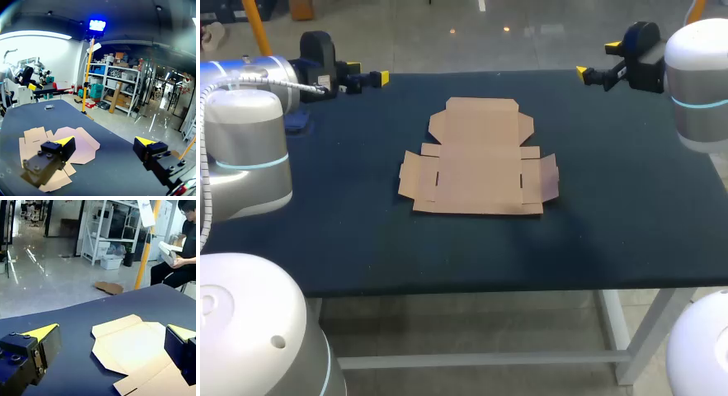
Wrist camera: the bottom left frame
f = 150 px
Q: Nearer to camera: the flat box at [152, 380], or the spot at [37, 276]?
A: the flat box at [152, 380]
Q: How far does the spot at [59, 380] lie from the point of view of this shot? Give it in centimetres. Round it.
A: about 29 cm
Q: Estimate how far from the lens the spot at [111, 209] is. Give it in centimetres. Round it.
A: about 269 cm
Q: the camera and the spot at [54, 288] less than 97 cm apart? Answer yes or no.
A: no
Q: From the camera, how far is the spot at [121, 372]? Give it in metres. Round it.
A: about 0.32 m
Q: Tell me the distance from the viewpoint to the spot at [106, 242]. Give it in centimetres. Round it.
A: about 302 cm
